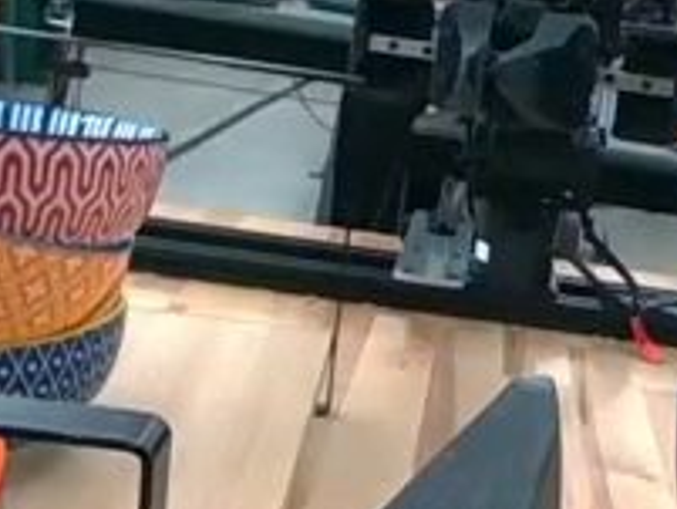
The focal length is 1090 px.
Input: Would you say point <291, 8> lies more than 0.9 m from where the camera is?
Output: Yes
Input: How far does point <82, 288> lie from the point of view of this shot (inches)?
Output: 15.0 in
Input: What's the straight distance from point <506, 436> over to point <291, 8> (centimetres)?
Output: 118.3 cm
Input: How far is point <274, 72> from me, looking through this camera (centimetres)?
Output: 115.8 cm
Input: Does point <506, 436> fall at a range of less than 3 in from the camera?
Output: No
